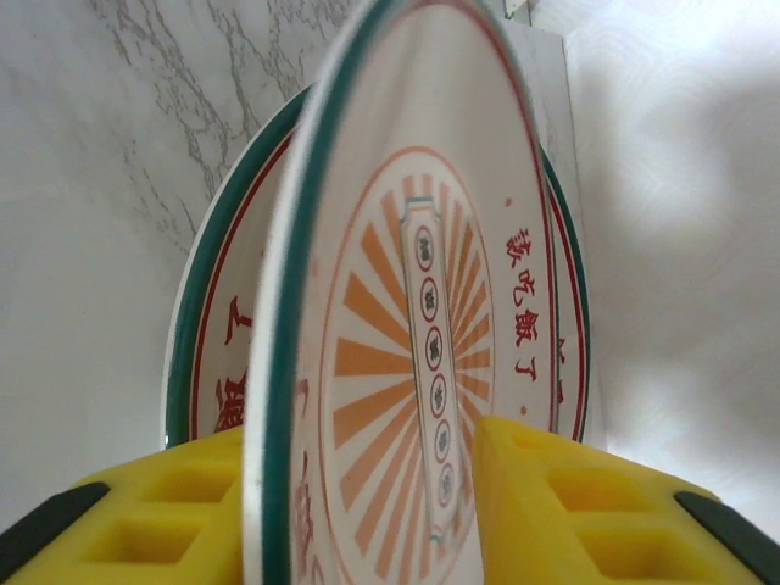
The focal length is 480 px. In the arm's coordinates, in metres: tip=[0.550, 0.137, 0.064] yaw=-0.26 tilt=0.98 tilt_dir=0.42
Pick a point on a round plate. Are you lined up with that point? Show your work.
Round plate: at (207, 356)
Where the gripper would land, going straight down: (256, 404)
Offset right in the image ≈ -0.024 m
Offset up in the image ≈ 0.016 m
Image right, in the arm's axes = (cos(yaw), sin(yaw)) = (cos(-0.26), sin(-0.26)) = (0.966, -0.257)
Image up, in the arm's axes = (-sin(yaw), cos(yaw)) = (0.257, 0.966)
Move = offset right * image right + offset up * image up = -0.024 * (0.966, -0.257) + 0.016 * (0.257, 0.966) = (-0.019, 0.022) m
Target = tip + move = (0.550, 0.137) + (-0.019, 0.022) = (0.531, 0.159) m
Distance to move = sqrt((-0.019)^2 + 0.022^2) = 0.029 m
Lined up (within 0.02 m)? 0.029 >= 0.02, so no
